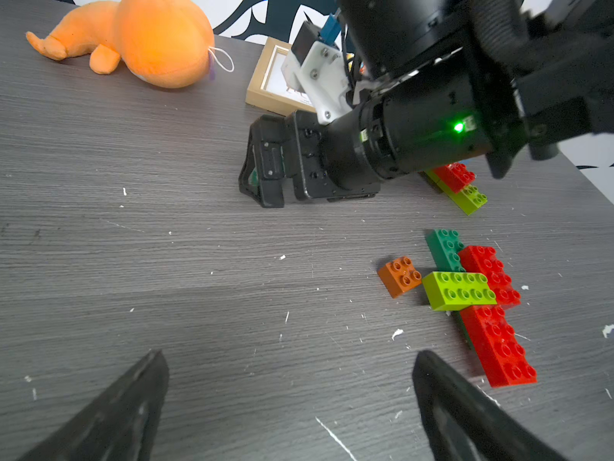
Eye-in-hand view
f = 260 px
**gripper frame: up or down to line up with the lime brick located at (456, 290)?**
down

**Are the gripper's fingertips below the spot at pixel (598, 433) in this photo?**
no

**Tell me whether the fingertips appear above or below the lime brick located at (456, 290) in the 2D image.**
below

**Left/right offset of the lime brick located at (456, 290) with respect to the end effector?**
right by 6.7 inches

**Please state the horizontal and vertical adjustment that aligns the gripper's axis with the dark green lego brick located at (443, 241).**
right by 7.7 inches, down by 3.0 inches

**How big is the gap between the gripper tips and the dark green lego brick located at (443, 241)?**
11.7 inches

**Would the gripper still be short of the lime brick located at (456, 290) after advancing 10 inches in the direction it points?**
no

